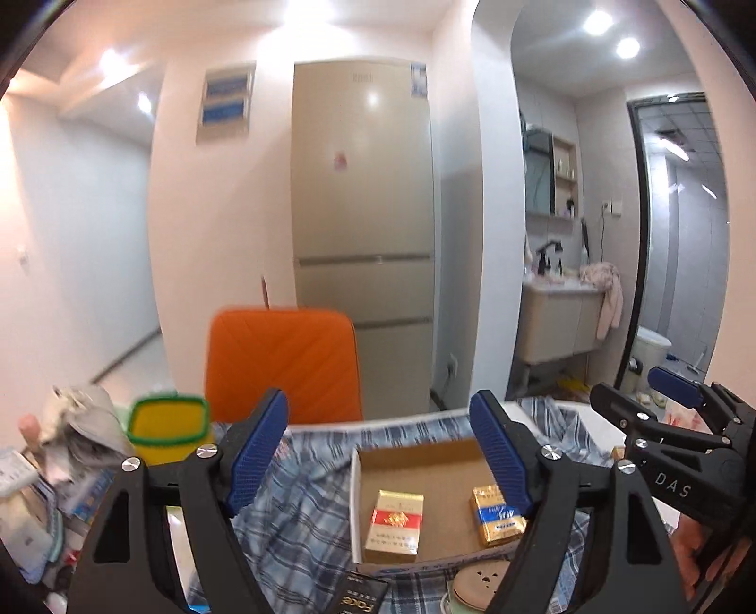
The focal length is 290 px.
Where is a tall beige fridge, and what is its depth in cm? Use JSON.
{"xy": [364, 236], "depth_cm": 98.9}
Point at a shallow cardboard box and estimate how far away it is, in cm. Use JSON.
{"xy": [425, 458], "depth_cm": 37.9}
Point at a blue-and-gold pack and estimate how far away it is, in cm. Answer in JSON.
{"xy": [496, 517], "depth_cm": 25.9}
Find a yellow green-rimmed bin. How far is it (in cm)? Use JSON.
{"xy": [166, 425], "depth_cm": 34.2}
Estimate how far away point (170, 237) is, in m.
1.270
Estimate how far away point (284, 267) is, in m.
1.451
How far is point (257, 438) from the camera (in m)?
0.089
